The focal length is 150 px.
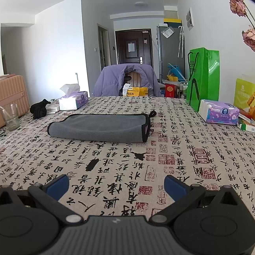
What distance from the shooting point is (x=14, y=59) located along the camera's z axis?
287.4 cm

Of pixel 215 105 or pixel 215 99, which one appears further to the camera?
pixel 215 99

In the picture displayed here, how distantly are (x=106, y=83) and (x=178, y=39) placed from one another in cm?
242.6

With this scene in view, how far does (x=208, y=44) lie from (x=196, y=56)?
1.118 meters

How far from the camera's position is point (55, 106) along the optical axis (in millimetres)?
675

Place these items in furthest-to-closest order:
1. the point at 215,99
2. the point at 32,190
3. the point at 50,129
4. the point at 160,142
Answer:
the point at 215,99
the point at 50,129
the point at 160,142
the point at 32,190

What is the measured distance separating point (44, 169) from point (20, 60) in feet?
13.927

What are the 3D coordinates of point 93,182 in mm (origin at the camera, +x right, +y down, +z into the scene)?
(-62, 99, 246)

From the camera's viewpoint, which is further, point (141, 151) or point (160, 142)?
point (160, 142)

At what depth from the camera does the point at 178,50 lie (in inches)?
106.90

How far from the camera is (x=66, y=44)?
2589 mm

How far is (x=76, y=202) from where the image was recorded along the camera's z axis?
20.2cm

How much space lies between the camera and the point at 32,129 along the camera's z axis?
1.586 feet

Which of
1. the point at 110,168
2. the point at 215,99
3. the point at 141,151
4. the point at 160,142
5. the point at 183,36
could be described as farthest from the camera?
the point at 183,36

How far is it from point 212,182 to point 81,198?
23.9cm

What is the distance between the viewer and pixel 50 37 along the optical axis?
254.0 cm

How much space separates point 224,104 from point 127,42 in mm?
4892

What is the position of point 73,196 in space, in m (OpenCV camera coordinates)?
(-0.091, 0.116, 0.214)

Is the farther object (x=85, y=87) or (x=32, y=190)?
(x=85, y=87)

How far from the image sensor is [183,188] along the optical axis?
0.089 m

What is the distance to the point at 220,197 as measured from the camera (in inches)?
2.46

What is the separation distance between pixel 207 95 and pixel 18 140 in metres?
0.748

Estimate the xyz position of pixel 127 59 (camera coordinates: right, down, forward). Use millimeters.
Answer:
(27, -2361, 4676)
